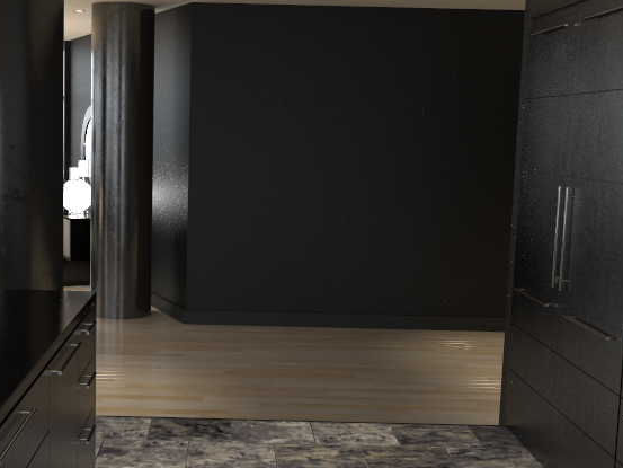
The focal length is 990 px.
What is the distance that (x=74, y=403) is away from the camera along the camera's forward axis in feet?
10.5

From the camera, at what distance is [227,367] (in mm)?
7082

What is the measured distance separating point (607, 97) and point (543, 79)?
808 mm

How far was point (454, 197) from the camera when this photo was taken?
28.5 feet

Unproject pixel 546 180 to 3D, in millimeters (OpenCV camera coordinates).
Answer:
(1054, -236, 4602)

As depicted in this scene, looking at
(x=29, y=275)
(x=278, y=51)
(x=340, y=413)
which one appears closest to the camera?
(x=29, y=275)

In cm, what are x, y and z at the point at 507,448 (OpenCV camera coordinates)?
(93, 102, 479)

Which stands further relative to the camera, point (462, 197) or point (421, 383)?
point (462, 197)

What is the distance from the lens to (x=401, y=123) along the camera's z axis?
8.57 metres

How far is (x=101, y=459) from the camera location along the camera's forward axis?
4.33 meters

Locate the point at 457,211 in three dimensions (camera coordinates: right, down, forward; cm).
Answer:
(125, -19, 869)

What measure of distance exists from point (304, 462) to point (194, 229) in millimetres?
4339

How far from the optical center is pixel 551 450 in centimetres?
441

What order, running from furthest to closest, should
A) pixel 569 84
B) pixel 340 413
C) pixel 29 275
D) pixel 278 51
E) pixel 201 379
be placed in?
1. pixel 278 51
2. pixel 201 379
3. pixel 340 413
4. pixel 29 275
5. pixel 569 84

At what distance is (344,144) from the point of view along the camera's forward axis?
855 centimetres

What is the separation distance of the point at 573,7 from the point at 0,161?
8.78ft

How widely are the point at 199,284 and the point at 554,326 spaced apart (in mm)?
4606

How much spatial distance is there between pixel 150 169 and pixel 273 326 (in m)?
1.76

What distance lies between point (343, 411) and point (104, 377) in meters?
1.69

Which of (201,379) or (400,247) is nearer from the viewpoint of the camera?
(201,379)

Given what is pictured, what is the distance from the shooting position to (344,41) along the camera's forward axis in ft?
27.8

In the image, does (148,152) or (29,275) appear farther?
(148,152)

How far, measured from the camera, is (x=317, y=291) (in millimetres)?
8665
